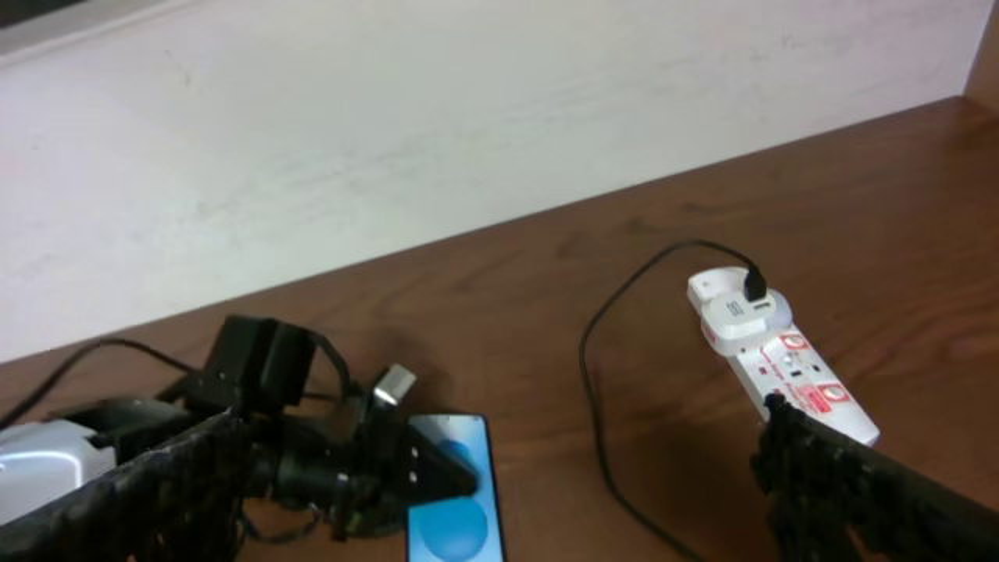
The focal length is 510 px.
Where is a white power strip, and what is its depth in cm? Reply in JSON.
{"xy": [778, 366], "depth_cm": 42.7}
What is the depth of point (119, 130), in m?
0.553
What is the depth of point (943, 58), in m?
0.626
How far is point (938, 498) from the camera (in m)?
0.062
